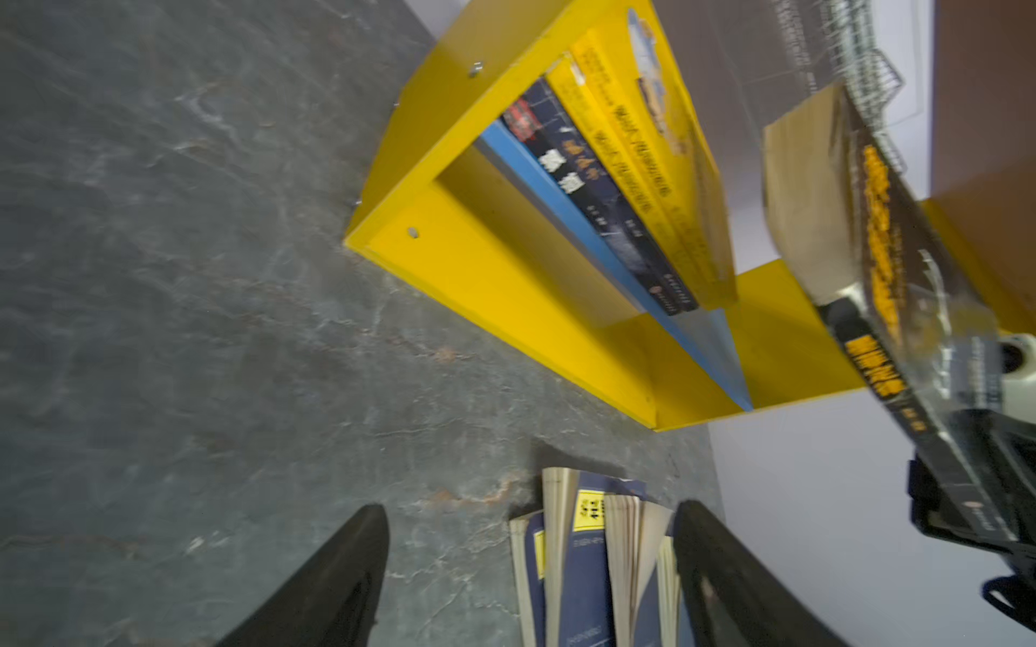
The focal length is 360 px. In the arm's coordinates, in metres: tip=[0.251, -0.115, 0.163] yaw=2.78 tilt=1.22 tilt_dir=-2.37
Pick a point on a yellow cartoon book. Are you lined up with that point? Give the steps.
Yellow cartoon book: at (624, 57)
Where the gripper would land, going straight down: (277, 546)
Error right in the picture ~ 0.029 m
Error up in the picture ~ 0.209 m
Picture right, in the arm's axes = (cos(yaw), sin(yaw)) = (cos(2.78), sin(2.78)) = (-0.935, 0.354)
Picture up, in the arm's axes = (-sin(yaw), cos(yaw)) = (-0.354, -0.935)
Move = error right * picture right + error up * picture up = 0.029 * (-0.935, 0.354) + 0.209 * (-0.354, -0.935) = (-0.101, -0.185) m
Target = tip + move = (0.251, -0.115) + (-0.101, -0.185) = (0.150, -0.300) m
Distance to move = sqrt((-0.101)**2 + (-0.185)**2) = 0.211 m
Lined up (within 0.02 m)? 0.211 >= 0.02, so no
